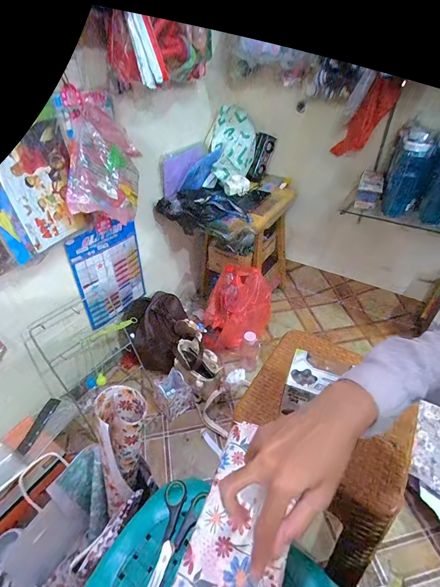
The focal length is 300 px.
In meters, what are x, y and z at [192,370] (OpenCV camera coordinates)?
(-0.094, 0.262, 1.023)

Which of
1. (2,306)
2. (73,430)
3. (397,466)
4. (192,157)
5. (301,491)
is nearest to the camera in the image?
(301,491)

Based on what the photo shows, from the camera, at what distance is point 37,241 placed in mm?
689

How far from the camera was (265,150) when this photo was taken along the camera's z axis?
1157 mm

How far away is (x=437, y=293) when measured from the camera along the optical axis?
3.954ft

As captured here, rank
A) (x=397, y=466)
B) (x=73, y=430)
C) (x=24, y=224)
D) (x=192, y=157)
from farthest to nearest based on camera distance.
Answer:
(x=192, y=157), (x=73, y=430), (x=24, y=224), (x=397, y=466)

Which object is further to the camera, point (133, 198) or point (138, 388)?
point (138, 388)

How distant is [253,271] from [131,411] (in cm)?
72.6

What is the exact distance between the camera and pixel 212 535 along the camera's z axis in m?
0.315

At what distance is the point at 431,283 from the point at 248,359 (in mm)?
786

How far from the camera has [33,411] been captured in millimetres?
938

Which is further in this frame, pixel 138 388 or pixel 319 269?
pixel 319 269

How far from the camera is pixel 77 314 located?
0.957m

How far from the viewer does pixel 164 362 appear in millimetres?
1171

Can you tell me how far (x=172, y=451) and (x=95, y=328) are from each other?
0.470 meters

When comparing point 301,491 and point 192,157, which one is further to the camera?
point 192,157

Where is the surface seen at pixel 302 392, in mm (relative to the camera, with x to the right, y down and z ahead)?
(131, 156, 480)

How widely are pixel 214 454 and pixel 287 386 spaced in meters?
0.606

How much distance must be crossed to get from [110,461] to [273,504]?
0.386 meters

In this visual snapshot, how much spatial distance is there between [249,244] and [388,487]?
0.924 m

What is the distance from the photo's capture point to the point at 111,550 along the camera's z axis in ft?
1.343

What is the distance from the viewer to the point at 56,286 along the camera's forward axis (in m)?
0.876

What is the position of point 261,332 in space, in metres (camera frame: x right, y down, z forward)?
(0.173, 0.161, 1.261)
